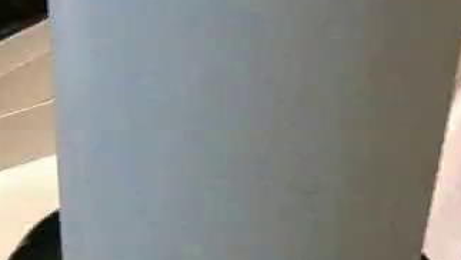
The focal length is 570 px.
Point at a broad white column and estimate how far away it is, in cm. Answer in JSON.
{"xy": [273, 163], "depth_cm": 5.6}
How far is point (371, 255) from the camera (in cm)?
6.1
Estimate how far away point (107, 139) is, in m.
0.060
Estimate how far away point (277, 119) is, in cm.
5.4
